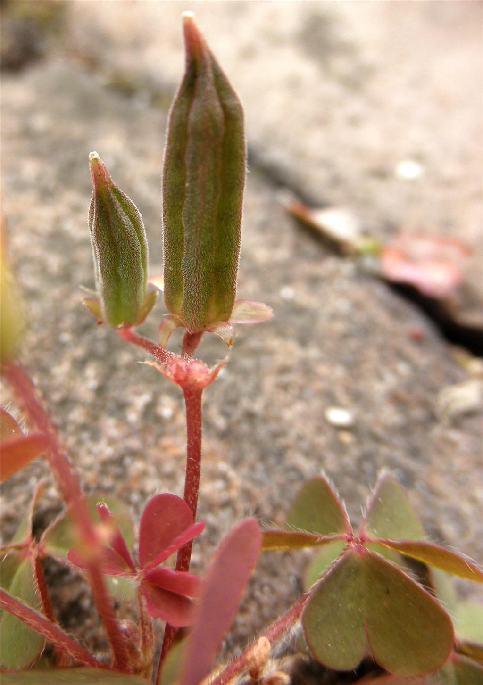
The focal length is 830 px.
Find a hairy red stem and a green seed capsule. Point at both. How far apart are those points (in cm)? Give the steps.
Hairy red stem: at (47, 607), depth: about 3.7 cm
Green seed capsule: at (204, 190), depth: about 3.4 cm
Offset in the image plane: about 1.9 cm
Depth offset = 3.7 - 3.4 = 0.3 cm
Total distance = sqrt(offset in the image plane^2 + depth offset^2) = sqrt(1.9^2 + 0.3^2) = 1.9 cm
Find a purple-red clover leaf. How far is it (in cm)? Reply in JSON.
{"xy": [375, 617], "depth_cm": 3.6}
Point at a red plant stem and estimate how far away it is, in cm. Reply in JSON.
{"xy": [190, 491], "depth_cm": 3.6}
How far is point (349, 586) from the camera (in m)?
0.036
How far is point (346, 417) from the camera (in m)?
0.055
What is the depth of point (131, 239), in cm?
3.6
